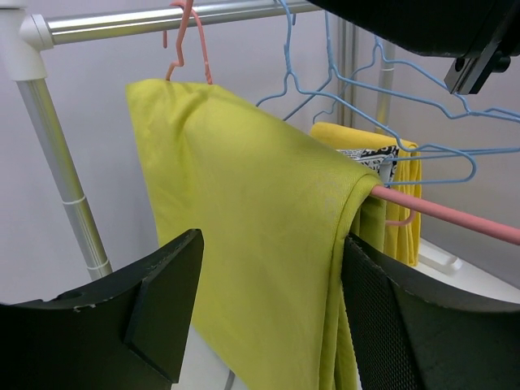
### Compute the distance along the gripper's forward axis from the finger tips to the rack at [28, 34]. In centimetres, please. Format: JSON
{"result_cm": 16.9}

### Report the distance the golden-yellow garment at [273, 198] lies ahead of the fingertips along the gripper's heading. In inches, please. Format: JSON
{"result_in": 0.9}

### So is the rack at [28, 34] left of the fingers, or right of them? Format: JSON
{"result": "left"}

